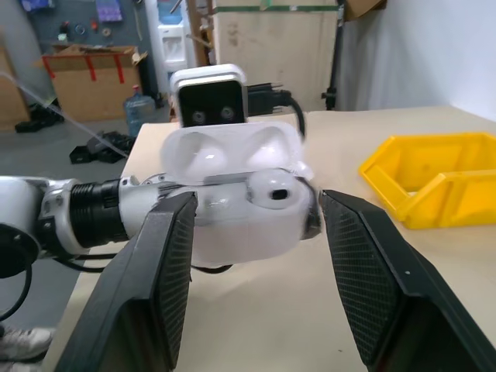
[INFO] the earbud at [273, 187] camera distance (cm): 13.6
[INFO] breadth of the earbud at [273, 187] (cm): 2.3
